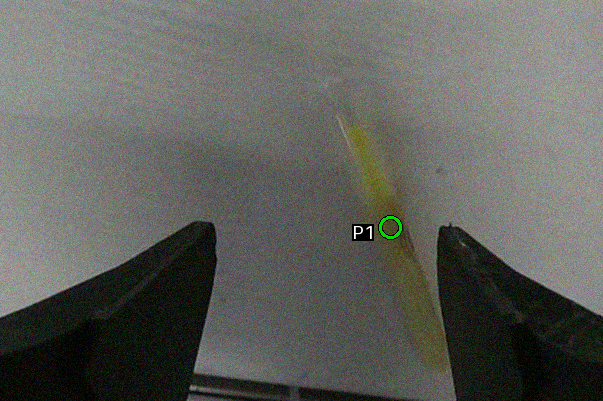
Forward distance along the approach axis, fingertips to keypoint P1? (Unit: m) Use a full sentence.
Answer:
Counting only the direction the gripper points, keypoint P1 is ahead of the jaw tips by 0.022 m.
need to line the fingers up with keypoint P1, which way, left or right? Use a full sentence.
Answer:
Aligning the TCP with keypoint P1 requires a shift to the right.
